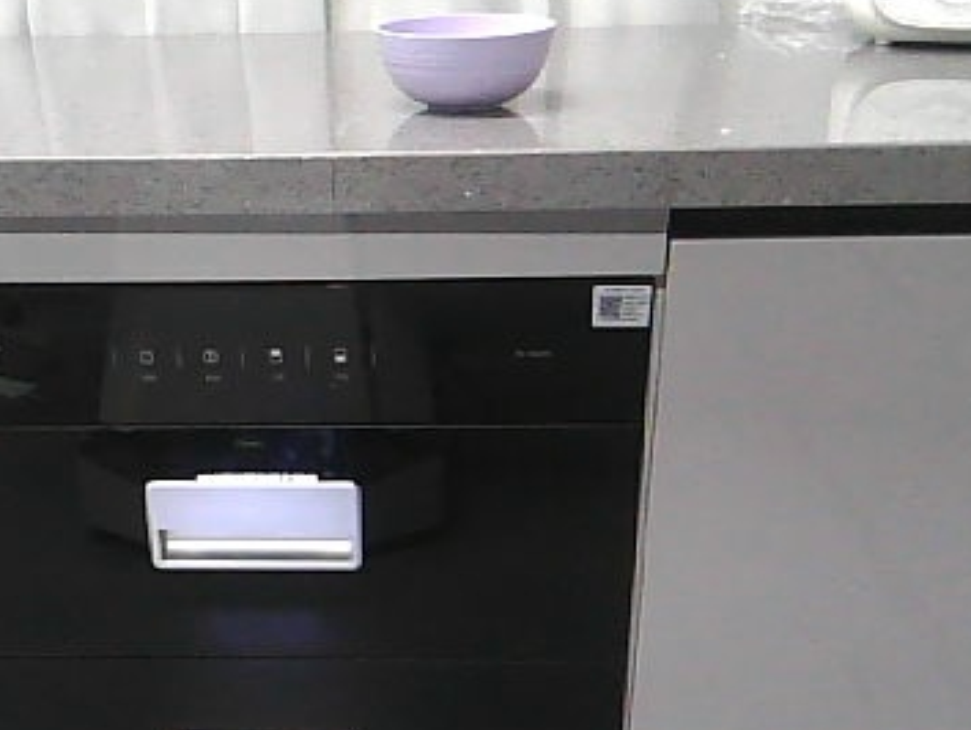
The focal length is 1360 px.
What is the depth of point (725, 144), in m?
0.893
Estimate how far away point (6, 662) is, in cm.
112.7
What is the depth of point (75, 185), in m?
0.920
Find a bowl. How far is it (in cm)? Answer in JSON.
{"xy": [453, 61], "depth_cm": 96.9}
